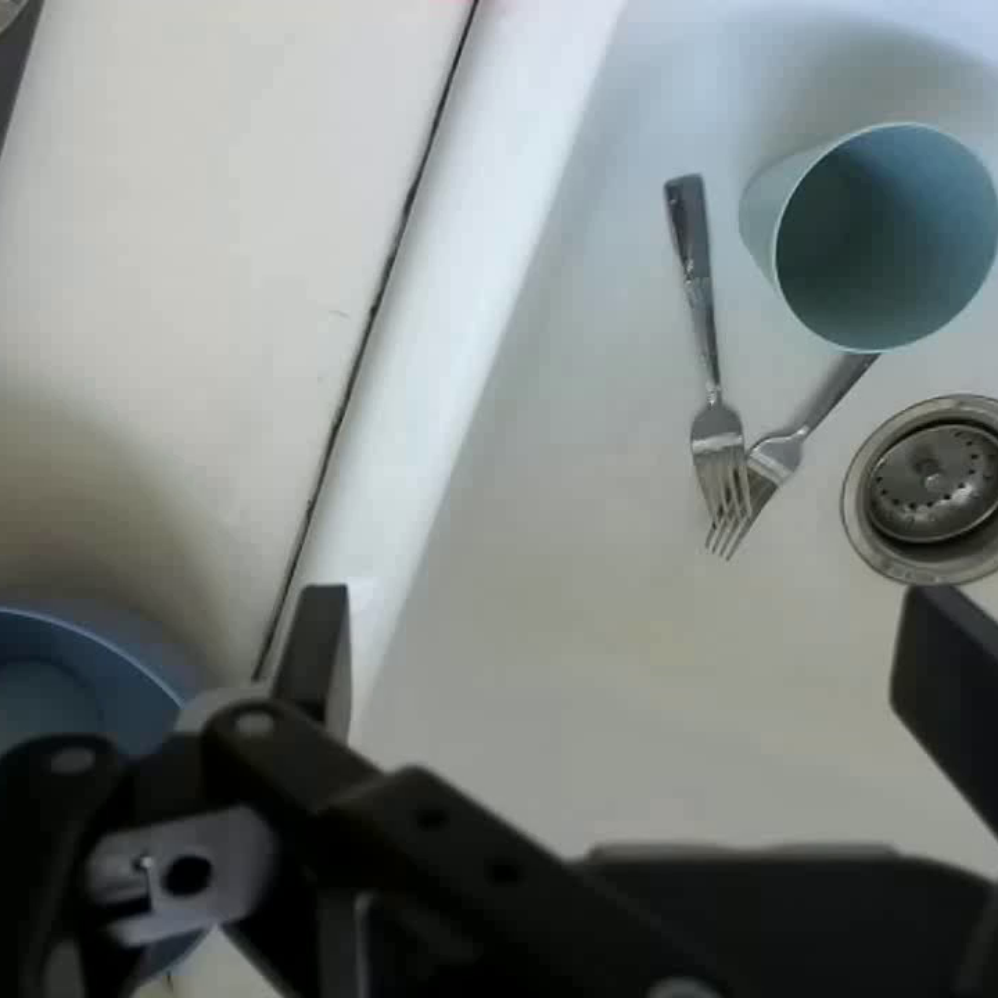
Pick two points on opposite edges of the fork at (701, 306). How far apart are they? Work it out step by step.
Physical size ≈ 19.8 cm
Edge pixels: (686, 175), (728, 535)
Size in pixels = √((728 - 686)² + (535 - 175)²) = 362 px
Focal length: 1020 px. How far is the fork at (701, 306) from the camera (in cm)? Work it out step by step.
Depth = focal length × physical size / size in pixels = 1020 × 19.8 / 362 = 55.8 cm
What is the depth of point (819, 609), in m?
0.588
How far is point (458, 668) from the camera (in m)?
0.607
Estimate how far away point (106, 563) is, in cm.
41.1
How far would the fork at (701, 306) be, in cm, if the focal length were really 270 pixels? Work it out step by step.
Depth = focal length × physical size / size in pixels = 270 × 19.8 / 362 = 14.8 cm
